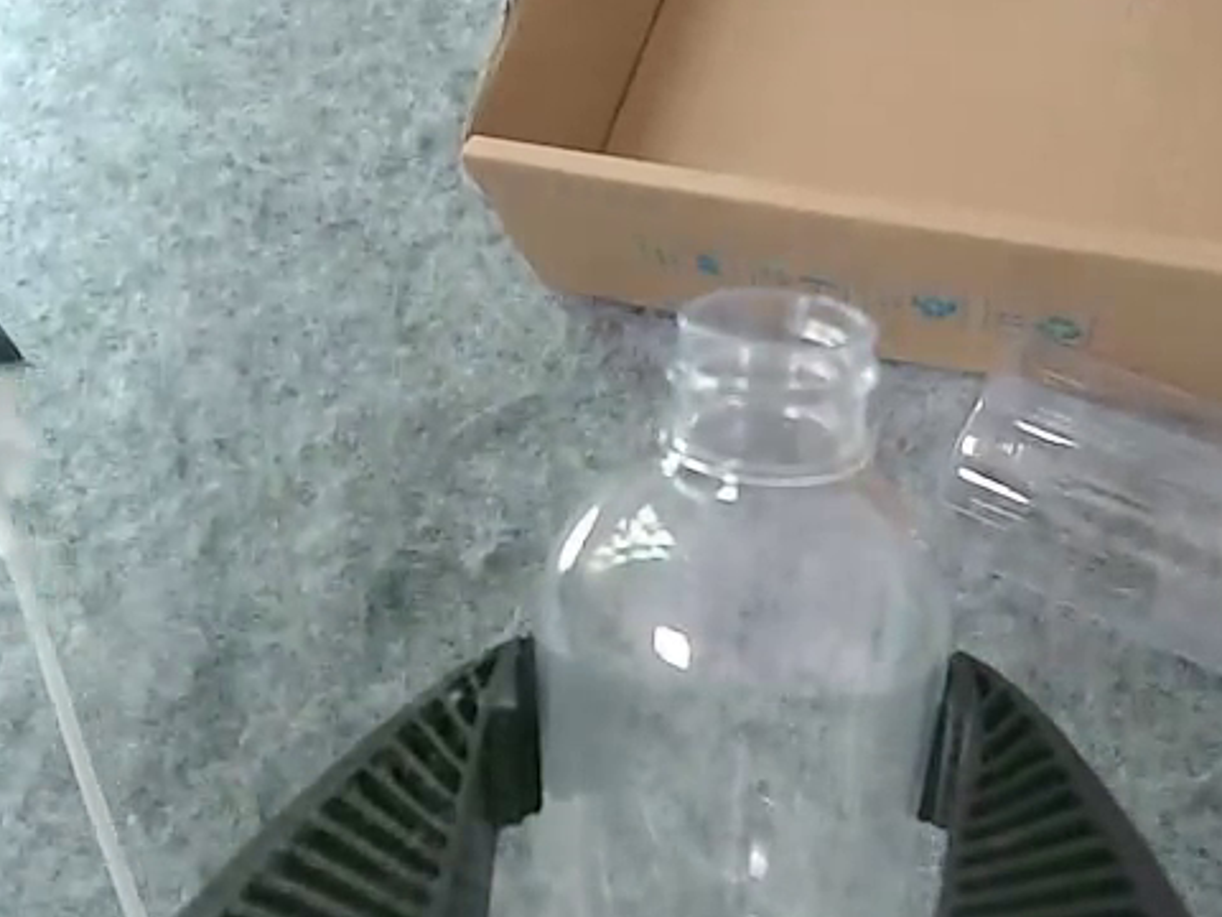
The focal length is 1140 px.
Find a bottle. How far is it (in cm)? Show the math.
Pixel: (744, 607)
Edges: (543, 697), (933, 706)
Span in the image = √((933 − 543)² + (706 − 697)²) = 390 px
True span ≈ 4.2 cm
Distance = focal length × true span ÷ span in the image = 1140 × 4.2 ÷ 390 = 12.3 cm
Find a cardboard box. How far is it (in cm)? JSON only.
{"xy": [935, 128], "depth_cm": 26.2}
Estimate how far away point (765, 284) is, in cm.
23.0
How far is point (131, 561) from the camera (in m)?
0.269
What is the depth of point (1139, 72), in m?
0.256
